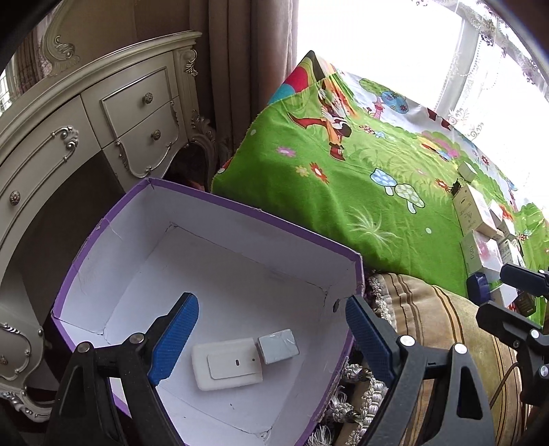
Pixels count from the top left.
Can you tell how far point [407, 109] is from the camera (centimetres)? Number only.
47.6
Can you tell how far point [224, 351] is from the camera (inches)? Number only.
8.8
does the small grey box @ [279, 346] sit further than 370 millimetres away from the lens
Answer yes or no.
no
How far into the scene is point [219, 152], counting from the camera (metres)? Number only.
0.705
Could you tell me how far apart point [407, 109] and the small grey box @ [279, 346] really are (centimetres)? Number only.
72.4
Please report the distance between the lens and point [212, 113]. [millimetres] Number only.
589
